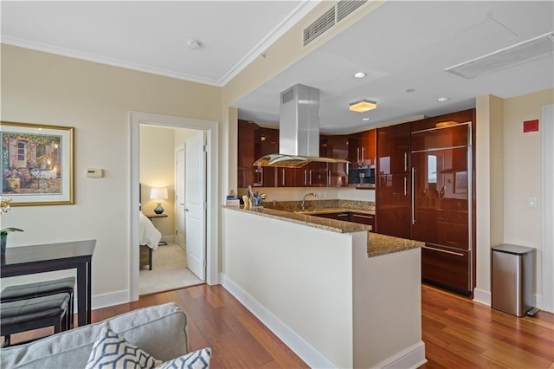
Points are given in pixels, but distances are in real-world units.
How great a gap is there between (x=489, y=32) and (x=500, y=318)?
9.06ft

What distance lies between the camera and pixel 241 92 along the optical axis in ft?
10.8

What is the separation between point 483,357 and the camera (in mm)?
2242

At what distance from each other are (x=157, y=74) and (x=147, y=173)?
359 centimetres

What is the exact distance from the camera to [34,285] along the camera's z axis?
7.38 feet

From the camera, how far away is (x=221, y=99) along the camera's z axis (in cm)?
389

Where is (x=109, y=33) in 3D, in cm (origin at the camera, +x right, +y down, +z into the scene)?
(-154, -139, 259)

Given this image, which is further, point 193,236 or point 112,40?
point 193,236

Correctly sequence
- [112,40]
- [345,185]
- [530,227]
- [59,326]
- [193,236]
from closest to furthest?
[59,326]
[112,40]
[530,227]
[193,236]
[345,185]

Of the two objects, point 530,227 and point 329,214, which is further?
point 329,214

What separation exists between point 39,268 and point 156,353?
1578 mm

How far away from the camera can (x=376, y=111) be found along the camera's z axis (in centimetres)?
401

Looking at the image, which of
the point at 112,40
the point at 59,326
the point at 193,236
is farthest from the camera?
the point at 193,236

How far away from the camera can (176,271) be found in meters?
4.39

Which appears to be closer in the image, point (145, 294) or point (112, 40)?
point (112, 40)

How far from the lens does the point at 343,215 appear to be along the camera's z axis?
16.7ft

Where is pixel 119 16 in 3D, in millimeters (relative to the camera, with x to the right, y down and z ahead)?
(-1291, -1383, 2309)

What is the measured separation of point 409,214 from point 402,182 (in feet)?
1.57

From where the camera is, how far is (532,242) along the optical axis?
320 cm

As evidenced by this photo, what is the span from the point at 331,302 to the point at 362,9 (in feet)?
6.34

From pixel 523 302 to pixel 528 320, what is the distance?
0.55 ft

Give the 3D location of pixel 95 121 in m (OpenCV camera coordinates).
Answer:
(-2.00, -0.69, 3.10)

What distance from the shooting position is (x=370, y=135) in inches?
195
